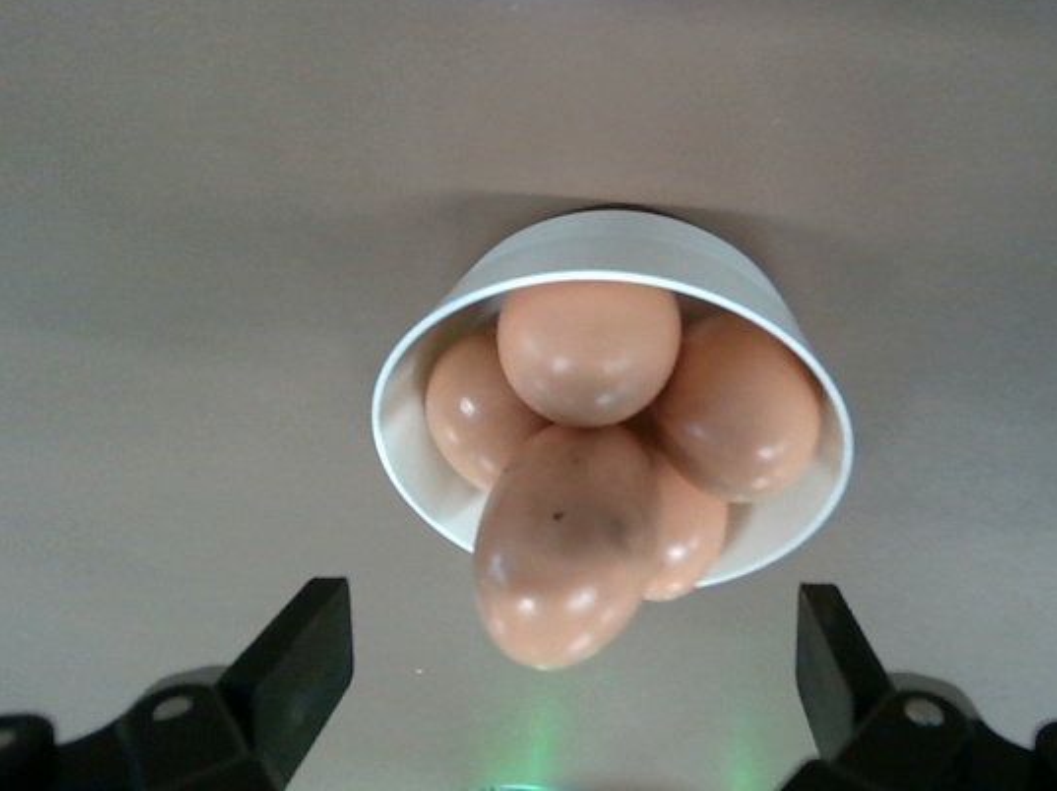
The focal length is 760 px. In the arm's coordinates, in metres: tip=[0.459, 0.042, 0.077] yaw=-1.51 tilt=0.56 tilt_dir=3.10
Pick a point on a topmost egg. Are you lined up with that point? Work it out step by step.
Topmost egg: at (569, 540)
Spot straight below the gripper: (580, 598)
Error right in the picture ≈ -0.002 m
Error up in the picture ≈ 0.017 m
Picture right, in the arm's axes = (cos(yaw), sin(yaw)) = (cos(-1.51), sin(-1.51)) = (0.061, -0.998)
Picture up, in the arm's axes = (-sin(yaw), cos(yaw)) = (0.998, 0.061)
Move = error right × picture right + error up × picture up = -0.002 × (0.061, -0.998) + 0.017 × (0.998, 0.061) = (0.017, 0.003) m
Target = tip + move = (0.459, 0.042) + (0.017, 0.003) = (0.476, 0.045) m
Distance to move = √(0.017² + 0.003²) = 0.017 m
Lined up (within 0.02 m)? 0.017 < 0.02, so yes
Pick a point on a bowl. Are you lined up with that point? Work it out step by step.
Bowl: at (784, 321)
Spot straight below the gripper: (580, 598)
Error right in the picture ≈ 0.044 m
Error up in the picture ≈ 0.039 m
Picture right, in the arm's axes = (cos(yaw), sin(yaw)) = (cos(-1.51), sin(-1.51)) = (0.061, -0.998)
Picture up, in the arm's axes = (-sin(yaw), cos(yaw)) = (0.998, 0.061)
Move = error right × picture right + error up × picture up = 0.044 × (0.061, -0.998) + 0.039 × (0.998, 0.061) = (0.042, -0.042) m
Target = tip + move = (0.459, 0.042) + (0.042, -0.042) = (0.501, 0.000) m
Distance to move = √(0.042² + (-0.042)²) = 0.059 m
Lined up (within 0.02 m)? 0.059 ≥ 0.02, so no
